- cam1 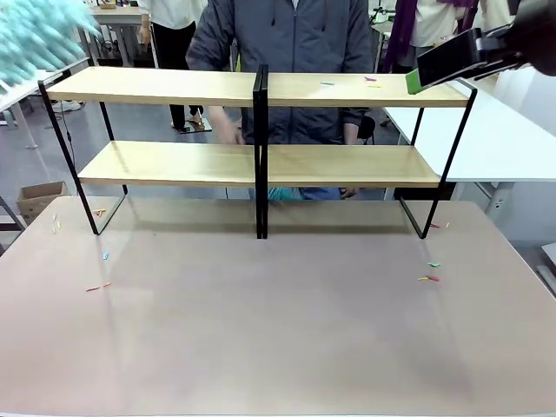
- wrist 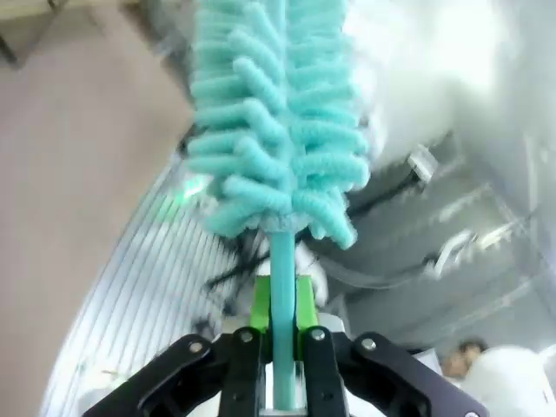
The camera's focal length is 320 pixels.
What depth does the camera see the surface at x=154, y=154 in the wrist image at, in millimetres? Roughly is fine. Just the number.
789
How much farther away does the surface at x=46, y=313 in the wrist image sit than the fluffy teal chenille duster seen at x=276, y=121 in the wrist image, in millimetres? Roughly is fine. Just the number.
253
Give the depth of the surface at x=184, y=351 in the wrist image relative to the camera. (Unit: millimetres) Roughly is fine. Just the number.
99
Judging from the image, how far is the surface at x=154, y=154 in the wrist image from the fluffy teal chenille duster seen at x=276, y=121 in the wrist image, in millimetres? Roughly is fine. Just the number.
768
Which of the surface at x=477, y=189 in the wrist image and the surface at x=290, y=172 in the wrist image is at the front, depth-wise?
surface at x=290, y=172 in the wrist image
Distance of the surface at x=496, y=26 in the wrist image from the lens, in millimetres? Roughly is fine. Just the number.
1486
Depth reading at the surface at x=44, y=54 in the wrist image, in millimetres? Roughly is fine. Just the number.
514
